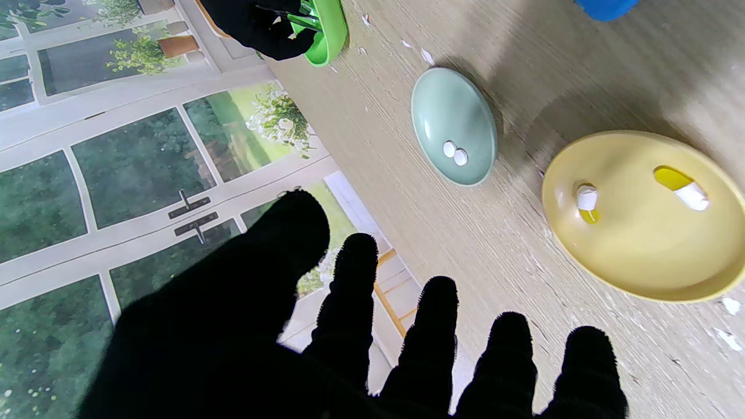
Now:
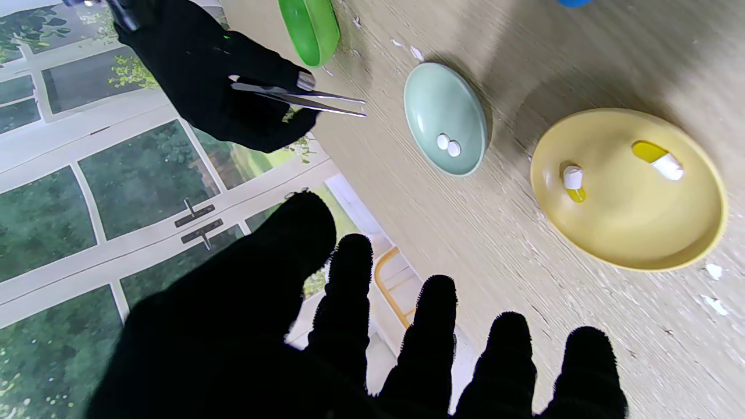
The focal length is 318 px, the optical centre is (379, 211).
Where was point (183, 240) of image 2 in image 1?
[176, 232]
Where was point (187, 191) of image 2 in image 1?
[182, 182]
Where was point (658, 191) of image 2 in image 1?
[678, 219]
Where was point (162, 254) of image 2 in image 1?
[154, 245]
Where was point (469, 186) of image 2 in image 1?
[475, 196]
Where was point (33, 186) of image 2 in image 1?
[24, 170]
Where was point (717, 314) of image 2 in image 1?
[730, 349]
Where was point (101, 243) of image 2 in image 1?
[92, 232]
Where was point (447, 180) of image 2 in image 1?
[452, 188]
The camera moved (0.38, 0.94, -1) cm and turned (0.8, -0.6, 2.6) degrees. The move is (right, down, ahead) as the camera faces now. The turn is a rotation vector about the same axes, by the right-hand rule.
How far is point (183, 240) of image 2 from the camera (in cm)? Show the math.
Match in image 1: (176, 232)
Lens distortion: small
Without the rotation = (176, 232) rotated by (-0.8, 0.6, -2.6) degrees = (182, 245)
Parallax in y = 245 - 240 = 5 px, too small to triangulate
Depth: about 63.6 cm
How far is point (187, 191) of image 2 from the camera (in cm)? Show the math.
Match in image 1: (182, 182)
Lens distortion: small
Without the rotation = (182, 182) rotated by (-0.8, 0.6, -2.6) degrees = (186, 195)
Parallax in y = 195 - 191 = 4 px, too small to triangulate
Depth: about 67.2 cm
